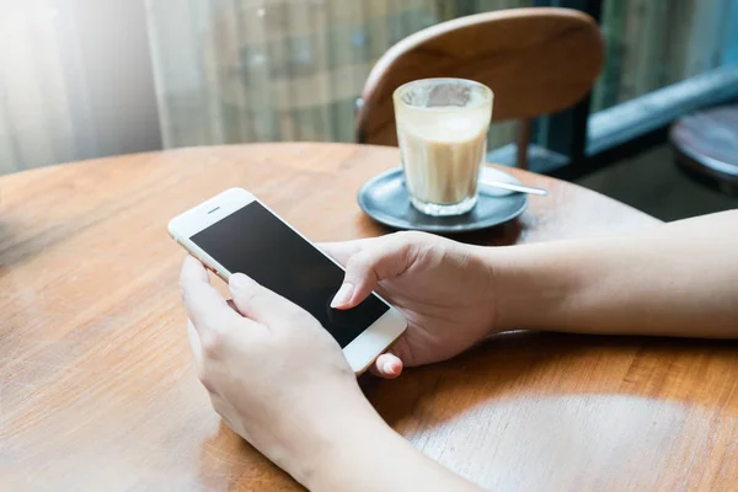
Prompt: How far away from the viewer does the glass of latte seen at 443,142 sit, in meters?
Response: From the lens, the glass of latte seen at 443,142 is about 0.837 m away.

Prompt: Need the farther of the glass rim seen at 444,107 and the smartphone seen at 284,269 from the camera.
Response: Seen from the camera, of the glass rim seen at 444,107 and the smartphone seen at 284,269 the further one is the glass rim.

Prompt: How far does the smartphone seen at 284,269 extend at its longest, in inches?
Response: Lengthwise, the smartphone seen at 284,269 comes in at around 5.5 in.

